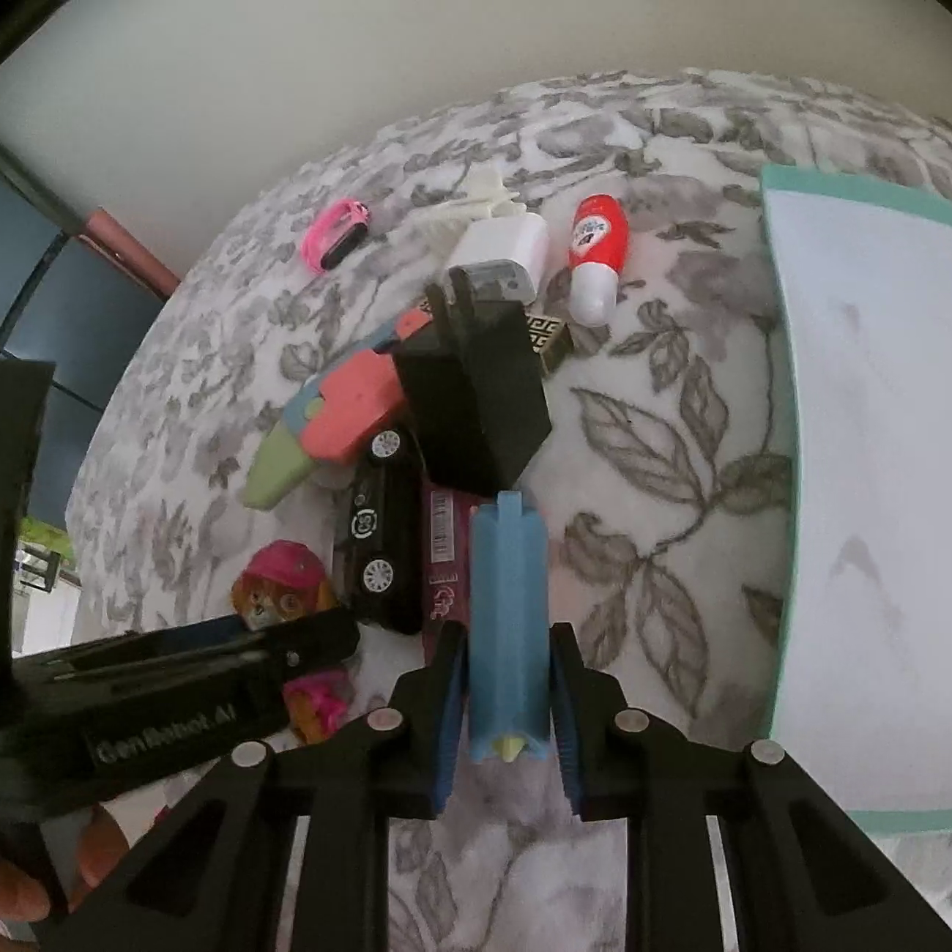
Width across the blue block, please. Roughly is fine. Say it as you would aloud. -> two centimetres
